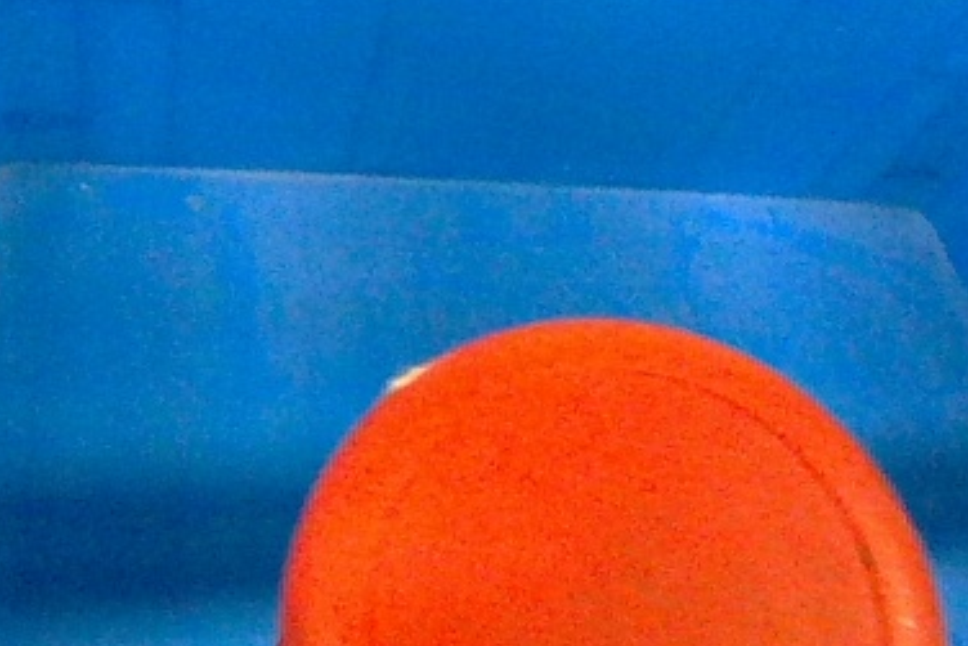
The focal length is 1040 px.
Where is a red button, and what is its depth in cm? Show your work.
Position in the image: (614, 616)
Endpoints: (281, 615), (943, 615)
Apparent span = 943 − 281 = 662 px
Real span ≈ 4.1 cm
Depth = focal length × real span / apparent span = 1040 × 4.1 / 662 = 6.4 cm
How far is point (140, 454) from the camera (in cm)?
31.8
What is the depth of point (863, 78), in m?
0.376
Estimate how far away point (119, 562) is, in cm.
30.0
